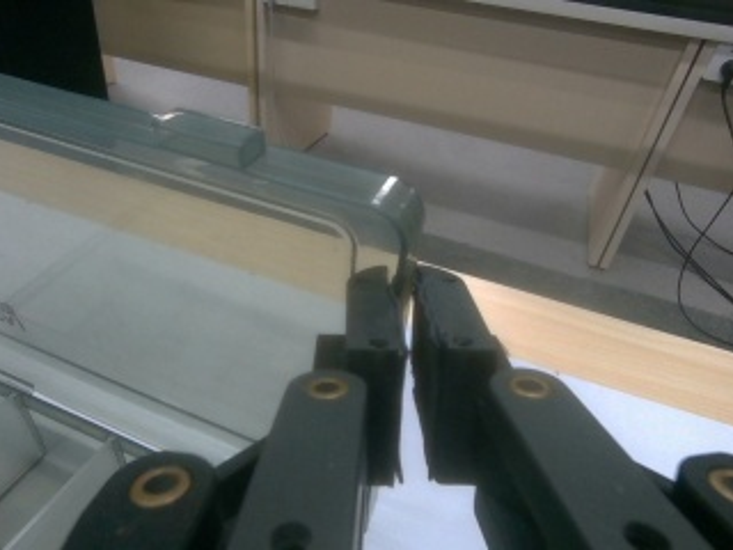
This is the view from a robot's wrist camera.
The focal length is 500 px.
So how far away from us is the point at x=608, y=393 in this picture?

0.282 metres.

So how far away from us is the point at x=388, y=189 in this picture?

0.108 metres.

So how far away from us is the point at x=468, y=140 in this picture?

2.393 metres.

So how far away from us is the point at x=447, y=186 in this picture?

1.991 metres.

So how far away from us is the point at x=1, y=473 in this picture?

0.199 metres.

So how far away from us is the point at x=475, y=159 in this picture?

2.236 metres.

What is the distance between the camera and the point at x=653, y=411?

0.274 metres.

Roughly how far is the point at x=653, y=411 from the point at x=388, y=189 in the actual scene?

0.244 metres.

